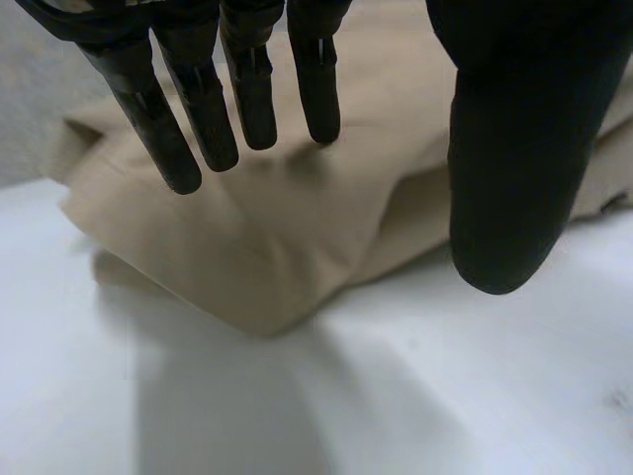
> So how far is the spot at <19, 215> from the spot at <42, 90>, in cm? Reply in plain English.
The distance separating the spot at <19, 215> and the spot at <42, 90> is roughly 19.9 cm.
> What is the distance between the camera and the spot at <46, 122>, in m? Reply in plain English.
From the viewpoint of this photo, the spot at <46, 122> is 0.583 m away.
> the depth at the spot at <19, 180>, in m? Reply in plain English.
The camera is separated from the spot at <19, 180> by 0.598 m.
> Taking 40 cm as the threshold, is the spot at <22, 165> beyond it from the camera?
yes
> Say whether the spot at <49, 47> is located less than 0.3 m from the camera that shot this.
no
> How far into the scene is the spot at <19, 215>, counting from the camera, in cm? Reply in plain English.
From where the picture was taken, the spot at <19, 215> is about 50.2 cm away.
